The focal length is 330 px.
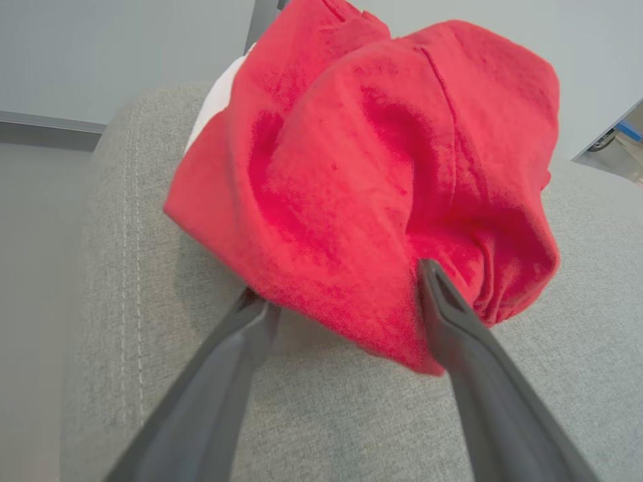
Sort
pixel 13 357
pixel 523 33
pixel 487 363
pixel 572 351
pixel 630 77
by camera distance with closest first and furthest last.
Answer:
pixel 487 363, pixel 572 351, pixel 13 357, pixel 523 33, pixel 630 77

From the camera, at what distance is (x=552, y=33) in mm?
594

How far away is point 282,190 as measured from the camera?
0.095m

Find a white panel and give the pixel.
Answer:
[464, 16]

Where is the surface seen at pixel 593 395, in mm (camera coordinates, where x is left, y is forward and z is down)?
(-172, 193, 98)

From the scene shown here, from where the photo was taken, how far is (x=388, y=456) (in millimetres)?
138

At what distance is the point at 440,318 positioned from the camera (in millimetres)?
81

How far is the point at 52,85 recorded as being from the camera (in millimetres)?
486

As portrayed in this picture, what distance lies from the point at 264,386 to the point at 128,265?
101 mm

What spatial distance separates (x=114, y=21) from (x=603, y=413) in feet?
2.163

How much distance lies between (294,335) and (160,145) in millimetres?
165

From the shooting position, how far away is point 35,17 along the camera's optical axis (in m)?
0.415

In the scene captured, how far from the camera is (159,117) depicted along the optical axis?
0.252m

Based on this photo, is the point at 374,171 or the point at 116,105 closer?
the point at 374,171

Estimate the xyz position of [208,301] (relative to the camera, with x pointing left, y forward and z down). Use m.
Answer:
(0.056, 0.165, 0.030)

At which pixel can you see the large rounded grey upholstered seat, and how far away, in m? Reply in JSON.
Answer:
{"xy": [613, 300], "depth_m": 0.277}

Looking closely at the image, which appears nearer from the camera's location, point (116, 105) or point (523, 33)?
point (116, 105)

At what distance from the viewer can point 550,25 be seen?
580 mm

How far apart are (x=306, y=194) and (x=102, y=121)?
607 millimetres
